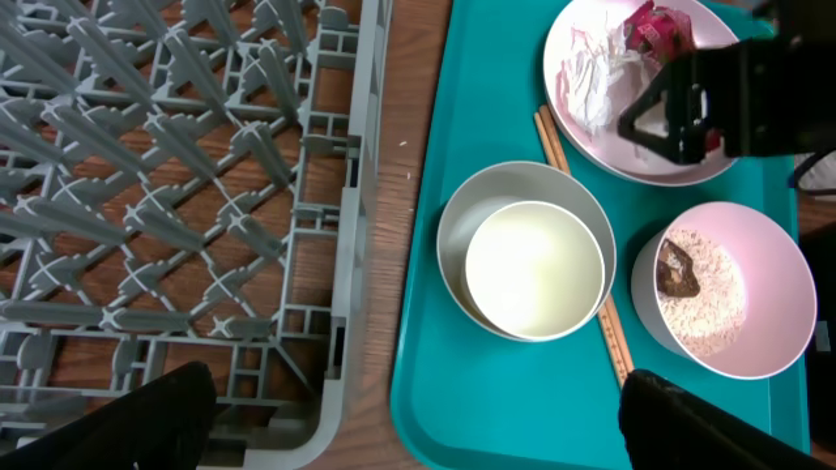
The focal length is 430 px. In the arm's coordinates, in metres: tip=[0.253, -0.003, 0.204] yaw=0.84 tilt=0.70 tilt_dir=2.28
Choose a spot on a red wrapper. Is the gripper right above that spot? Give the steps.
Red wrapper: at (653, 28)
Spot straight below the gripper: (385, 353)
Error right in the image ≈ 0.210 m
Error up in the image ≈ 0.259 m
Image right, in the arm's axes = (cos(yaw), sin(yaw)) = (cos(0.84), sin(0.84)) = (0.667, 0.745)
Image up, in the arm's axes = (-sin(yaw), cos(yaw)) = (-0.745, 0.667)
Move = error right × image right + error up × image up = 0.210 × (0.667, 0.745) + 0.259 × (-0.745, 0.667) = (-0.053, 0.329) m
Goal = tip + move = (0.253, -0.003) + (-0.053, 0.329) = (0.200, 0.326) m
Distance to move = √((-0.053)² + 0.329²) = 0.333 m
Lined up (within 0.02 m)? 0.333 ≥ 0.02, so no
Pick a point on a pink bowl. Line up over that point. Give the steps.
Pink bowl: at (716, 287)
Spot straight below the gripper: (385, 353)
Error right in the image ≈ 0.251 m
Error up in the image ≈ 0.051 m
Image right, in the arm's axes = (cos(yaw), sin(yaw)) = (cos(0.84), sin(0.84)) = (0.667, 0.745)
Image up, in the arm's axes = (-sin(yaw), cos(yaw)) = (-0.745, 0.667)
Move = error right × image right + error up × image up = 0.251 × (0.667, 0.745) + 0.051 × (-0.745, 0.667) = (0.129, 0.221) m
Goal = tip + move = (0.253, -0.003) + (0.129, 0.221) = (0.382, 0.218) m
Distance to move = √(0.129² + 0.221²) = 0.256 m
Lined up already (within 0.02 m)? 0.256 ≥ 0.02, so no
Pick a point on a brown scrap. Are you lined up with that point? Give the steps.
Brown scrap: at (679, 268)
Spot straight below the gripper: (385, 353)
Error right in the image ≈ 0.214 m
Error up in the image ≈ 0.063 m
Image right, in the arm's axes = (cos(yaw), sin(yaw)) = (cos(0.84), sin(0.84)) = (0.667, 0.745)
Image up, in the arm's axes = (-sin(yaw), cos(yaw)) = (-0.745, 0.667)
Move = error right × image right + error up × image up = 0.214 × (0.667, 0.745) + 0.063 × (-0.745, 0.667) = (0.096, 0.201) m
Goal = tip + move = (0.253, -0.003) + (0.096, 0.201) = (0.349, 0.198) m
Distance to move = √(0.096² + 0.201²) = 0.223 m
Lined up (within 0.02 m)? 0.223 ≥ 0.02, so no
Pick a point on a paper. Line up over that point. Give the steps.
Paper: at (596, 78)
Spot straight below the gripper: (385, 353)
Error right in the image ≈ 0.169 m
Error up in the image ≈ 0.224 m
Image right, in the arm's axes = (cos(yaw), sin(yaw)) = (cos(0.84), sin(0.84)) = (0.667, 0.745)
Image up, in the arm's axes = (-sin(yaw), cos(yaw)) = (-0.745, 0.667)
Move = error right × image right + error up × image up = 0.169 × (0.667, 0.745) + 0.224 × (-0.745, 0.667) = (-0.054, 0.275) m
Goal = tip + move = (0.253, -0.003) + (-0.054, 0.275) = (0.199, 0.272) m
Distance to move = √((-0.054)² + 0.275²) = 0.280 m
Lined up already (within 0.02 m)? 0.280 ≥ 0.02, so no
